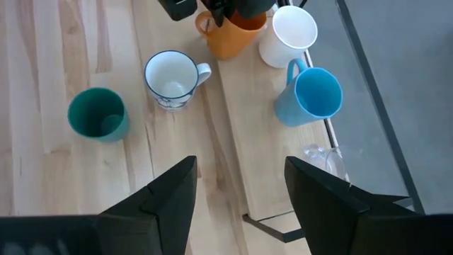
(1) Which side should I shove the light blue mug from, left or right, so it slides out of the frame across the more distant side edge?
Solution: right
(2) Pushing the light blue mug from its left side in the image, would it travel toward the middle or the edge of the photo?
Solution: the edge
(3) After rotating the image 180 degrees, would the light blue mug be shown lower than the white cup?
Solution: no
